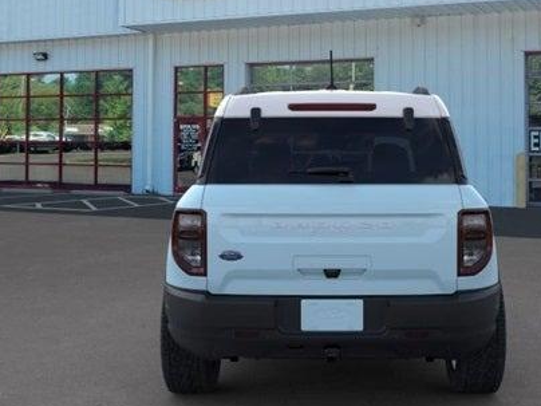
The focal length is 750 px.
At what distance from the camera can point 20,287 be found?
817 cm

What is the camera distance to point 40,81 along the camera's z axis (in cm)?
2346

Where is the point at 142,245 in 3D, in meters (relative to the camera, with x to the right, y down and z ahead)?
(-1.81, 0.60, 10.99)

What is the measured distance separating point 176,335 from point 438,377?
1.81 metres

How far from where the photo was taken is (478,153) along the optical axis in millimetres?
17096

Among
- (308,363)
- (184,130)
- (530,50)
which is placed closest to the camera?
(308,363)

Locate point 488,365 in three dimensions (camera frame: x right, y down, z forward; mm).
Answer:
(1253, 934, 4325)

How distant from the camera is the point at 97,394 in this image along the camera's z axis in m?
4.72

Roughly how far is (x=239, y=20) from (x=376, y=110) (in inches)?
587

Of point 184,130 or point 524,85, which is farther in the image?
point 184,130

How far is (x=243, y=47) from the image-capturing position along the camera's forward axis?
1990cm

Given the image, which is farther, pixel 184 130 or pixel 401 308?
pixel 184 130

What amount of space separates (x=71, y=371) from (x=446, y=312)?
268 cm

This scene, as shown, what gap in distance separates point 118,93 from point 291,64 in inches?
216

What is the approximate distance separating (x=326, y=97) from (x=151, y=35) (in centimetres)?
1775

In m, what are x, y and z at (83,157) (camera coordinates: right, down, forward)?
(-5.44, -1.35, 22.56)

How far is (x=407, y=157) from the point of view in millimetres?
4020

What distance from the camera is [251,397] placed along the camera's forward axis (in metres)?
4.59

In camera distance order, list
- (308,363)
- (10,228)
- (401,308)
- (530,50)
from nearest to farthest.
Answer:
1. (401,308)
2. (308,363)
3. (10,228)
4. (530,50)

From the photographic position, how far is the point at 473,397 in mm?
4453

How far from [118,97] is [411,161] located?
1877 cm

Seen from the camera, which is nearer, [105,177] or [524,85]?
[524,85]

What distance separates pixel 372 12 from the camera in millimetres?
16959
